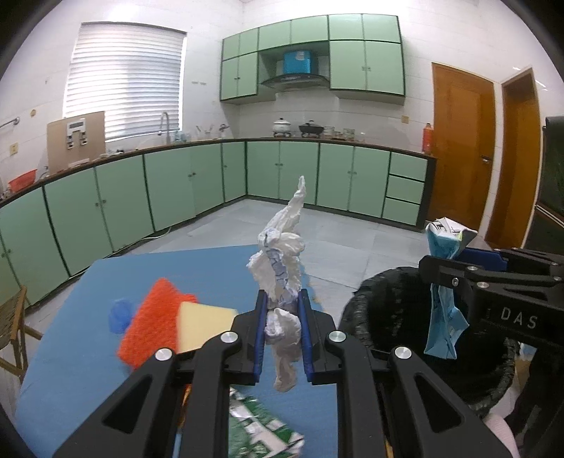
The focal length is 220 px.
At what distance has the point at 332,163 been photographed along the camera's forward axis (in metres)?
2.051

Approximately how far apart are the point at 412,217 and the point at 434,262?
2.108 m

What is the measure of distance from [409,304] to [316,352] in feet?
1.400

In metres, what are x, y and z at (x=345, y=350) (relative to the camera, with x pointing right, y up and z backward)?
(0.023, -0.040, -0.068)

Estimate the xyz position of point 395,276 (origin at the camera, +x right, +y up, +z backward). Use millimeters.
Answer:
(226, -72, -384)

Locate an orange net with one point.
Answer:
[151,324]

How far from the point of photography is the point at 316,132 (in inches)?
86.44

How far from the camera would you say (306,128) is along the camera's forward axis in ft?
7.158

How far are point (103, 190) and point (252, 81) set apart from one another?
208.6cm

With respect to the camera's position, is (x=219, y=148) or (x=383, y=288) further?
(x=219, y=148)

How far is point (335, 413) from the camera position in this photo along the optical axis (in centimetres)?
18.1

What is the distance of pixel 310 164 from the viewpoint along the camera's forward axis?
7.101 feet

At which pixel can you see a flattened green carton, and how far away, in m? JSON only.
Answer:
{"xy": [257, 422], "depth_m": 0.170}

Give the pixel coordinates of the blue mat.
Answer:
(70,352)

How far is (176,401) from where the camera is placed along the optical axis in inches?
2.08

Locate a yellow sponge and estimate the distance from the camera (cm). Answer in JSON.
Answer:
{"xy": [200, 324], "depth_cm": 22.7}

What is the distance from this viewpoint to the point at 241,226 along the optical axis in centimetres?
193.3

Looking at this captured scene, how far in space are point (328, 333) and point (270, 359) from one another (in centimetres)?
21.8

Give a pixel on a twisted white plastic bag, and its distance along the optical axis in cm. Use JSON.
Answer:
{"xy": [282, 275], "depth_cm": 11.5}

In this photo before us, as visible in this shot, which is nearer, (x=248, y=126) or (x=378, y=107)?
(x=378, y=107)

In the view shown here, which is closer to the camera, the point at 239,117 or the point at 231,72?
the point at 231,72

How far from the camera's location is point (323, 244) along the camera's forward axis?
1651 mm
